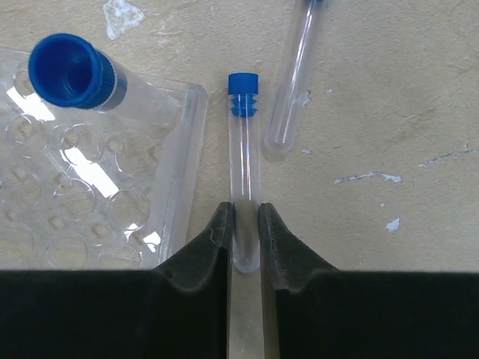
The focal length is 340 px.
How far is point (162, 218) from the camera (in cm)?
15.3
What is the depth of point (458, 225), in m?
0.16
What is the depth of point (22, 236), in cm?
15.1
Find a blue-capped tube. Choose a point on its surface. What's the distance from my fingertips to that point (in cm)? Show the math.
Where the fingertips would meet: at (246, 210), depth ~ 15.0 cm
Blue-capped tube: at (243, 81), depth ~ 14.1 cm
Forward = object depth - fingertip depth = 14.1 - 15.0 = -0.9 cm
Right of the fingertips ~ -0.2 cm
Down from the fingertips ~ -5.3 cm
Total distance = sqrt(forward**2 + right**2 + down**2) = sqrt((-0.9)**2 + (-0.2)**2 + (-5.3)**2) = 5.4 cm
